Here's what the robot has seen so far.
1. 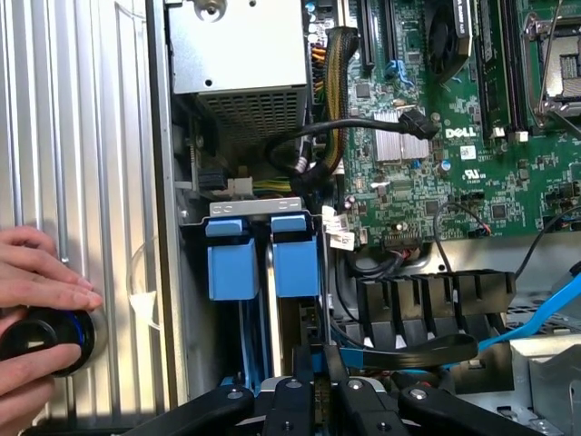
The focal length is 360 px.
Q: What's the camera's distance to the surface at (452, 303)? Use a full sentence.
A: Looking through the camera, the surface at (452, 303) is about 23.3 cm away.
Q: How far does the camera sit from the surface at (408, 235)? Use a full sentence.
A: Seen from the camera, the surface at (408, 235) lies at a depth of 30.8 cm.
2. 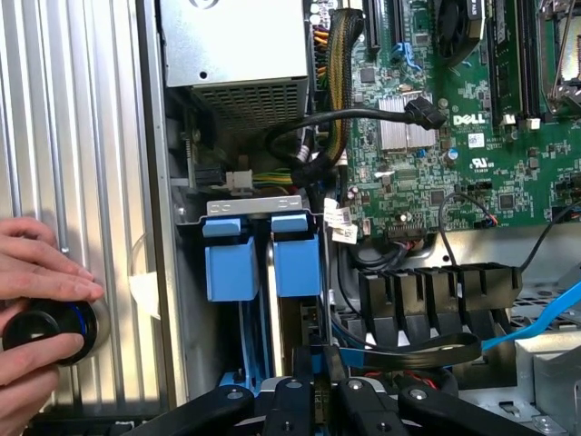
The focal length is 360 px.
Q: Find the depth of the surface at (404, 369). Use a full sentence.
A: The distance between the lens and the surface at (404, 369) is 15.4 cm.
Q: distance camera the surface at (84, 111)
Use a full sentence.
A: Measured from the camera, the surface at (84, 111) is 32.9 cm away.
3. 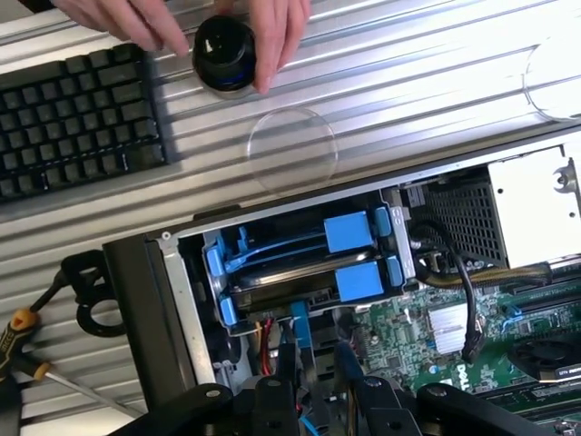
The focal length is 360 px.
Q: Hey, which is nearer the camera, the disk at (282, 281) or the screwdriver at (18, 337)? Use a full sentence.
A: Measured from the camera, the closer of the disk at (282, 281) and the screwdriver at (18, 337) is the disk.
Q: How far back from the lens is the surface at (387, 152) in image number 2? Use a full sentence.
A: The camera sees the surface at (387, 152) in image number 2 at a depth of 30.1 cm.
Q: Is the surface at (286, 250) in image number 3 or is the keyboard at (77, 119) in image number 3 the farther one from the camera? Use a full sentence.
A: Of the surface at (286, 250) in image number 3 and the keyboard at (77, 119) in image number 3, the one farther from the camera is the keyboard at (77, 119) in image number 3.
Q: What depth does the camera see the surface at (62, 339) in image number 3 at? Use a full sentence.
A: Looking through the camera, the surface at (62, 339) in image number 3 is about 39.2 cm away.
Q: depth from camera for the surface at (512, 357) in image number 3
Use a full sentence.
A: Along the camera's viewing axis, the surface at (512, 357) in image number 3 is 32.2 cm out.
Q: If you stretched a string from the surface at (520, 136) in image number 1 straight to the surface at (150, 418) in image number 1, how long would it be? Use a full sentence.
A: The direct distance between the surface at (520, 136) in image number 1 and the surface at (150, 418) in image number 1 works out to 40.8 cm.
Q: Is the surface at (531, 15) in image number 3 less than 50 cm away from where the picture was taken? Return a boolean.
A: True
